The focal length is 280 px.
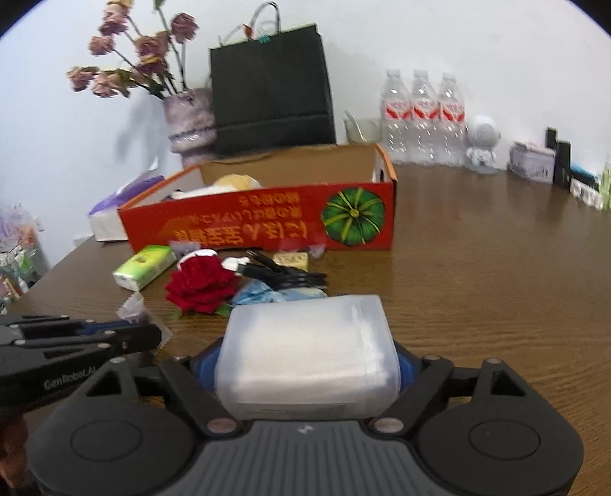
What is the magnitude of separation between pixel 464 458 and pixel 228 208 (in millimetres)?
277

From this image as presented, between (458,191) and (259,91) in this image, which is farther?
(259,91)

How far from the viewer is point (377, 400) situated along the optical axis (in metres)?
0.095

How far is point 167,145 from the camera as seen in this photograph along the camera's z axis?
71.4 centimetres

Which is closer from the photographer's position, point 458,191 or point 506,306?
point 506,306

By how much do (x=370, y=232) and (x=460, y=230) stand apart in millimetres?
123

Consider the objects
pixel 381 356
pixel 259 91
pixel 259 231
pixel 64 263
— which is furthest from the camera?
pixel 259 91

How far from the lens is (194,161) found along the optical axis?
61.4 centimetres

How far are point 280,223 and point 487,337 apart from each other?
20.9 cm

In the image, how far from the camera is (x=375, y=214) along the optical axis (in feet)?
0.834

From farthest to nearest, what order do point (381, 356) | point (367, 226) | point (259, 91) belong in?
point (259, 91), point (367, 226), point (381, 356)

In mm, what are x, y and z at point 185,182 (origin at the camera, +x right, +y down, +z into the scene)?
(-211, -159, 442)

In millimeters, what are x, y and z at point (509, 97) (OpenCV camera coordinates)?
(493, -431, 455)

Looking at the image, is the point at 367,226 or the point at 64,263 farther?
the point at 64,263

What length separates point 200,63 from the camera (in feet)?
1.836

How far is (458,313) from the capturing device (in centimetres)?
19.0

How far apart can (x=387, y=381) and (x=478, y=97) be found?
71.0 cm

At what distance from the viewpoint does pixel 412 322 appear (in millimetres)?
191

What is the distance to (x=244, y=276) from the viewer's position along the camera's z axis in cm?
22.8

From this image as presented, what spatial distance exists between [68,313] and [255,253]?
9.99 inches

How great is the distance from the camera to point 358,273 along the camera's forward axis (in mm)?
250

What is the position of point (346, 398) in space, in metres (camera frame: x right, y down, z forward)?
(0.014, 0.045, 0.096)

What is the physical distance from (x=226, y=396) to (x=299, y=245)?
0.673 ft
